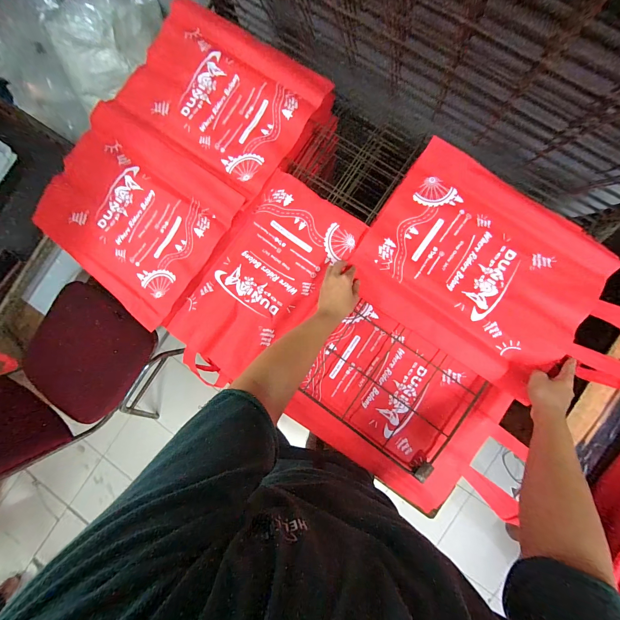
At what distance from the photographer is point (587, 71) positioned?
42.1 cm

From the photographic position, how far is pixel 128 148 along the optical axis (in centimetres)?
66.6

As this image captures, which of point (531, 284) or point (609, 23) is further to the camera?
point (531, 284)

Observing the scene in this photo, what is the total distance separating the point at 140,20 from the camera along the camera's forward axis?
0.945 metres

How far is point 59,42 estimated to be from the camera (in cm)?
86.9

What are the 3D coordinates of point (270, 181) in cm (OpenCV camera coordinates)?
(-8.9, -28.9, 63.5)

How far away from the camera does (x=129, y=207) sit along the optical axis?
0.663 meters

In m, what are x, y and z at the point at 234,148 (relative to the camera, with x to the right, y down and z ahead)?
(-0.178, -0.378, 0.660)

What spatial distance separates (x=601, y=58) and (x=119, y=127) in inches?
35.65

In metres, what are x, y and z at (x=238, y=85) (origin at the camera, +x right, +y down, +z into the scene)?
(-0.166, -0.524, 0.657)

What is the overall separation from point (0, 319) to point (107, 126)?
83.9 cm

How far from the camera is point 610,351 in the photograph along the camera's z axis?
53.4 cm

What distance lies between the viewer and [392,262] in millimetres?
592

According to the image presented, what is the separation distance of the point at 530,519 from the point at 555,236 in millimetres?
519

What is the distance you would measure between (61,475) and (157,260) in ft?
5.108

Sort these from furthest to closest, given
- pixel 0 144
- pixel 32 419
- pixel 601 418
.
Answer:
pixel 32 419
pixel 0 144
pixel 601 418

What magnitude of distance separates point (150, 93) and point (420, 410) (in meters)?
0.948

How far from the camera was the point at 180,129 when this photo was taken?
0.664 meters

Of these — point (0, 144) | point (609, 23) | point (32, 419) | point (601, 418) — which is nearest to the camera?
point (609, 23)

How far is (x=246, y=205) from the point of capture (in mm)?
632

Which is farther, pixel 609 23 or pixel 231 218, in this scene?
pixel 231 218

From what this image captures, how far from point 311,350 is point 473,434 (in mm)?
415

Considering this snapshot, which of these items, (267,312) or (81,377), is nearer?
(267,312)
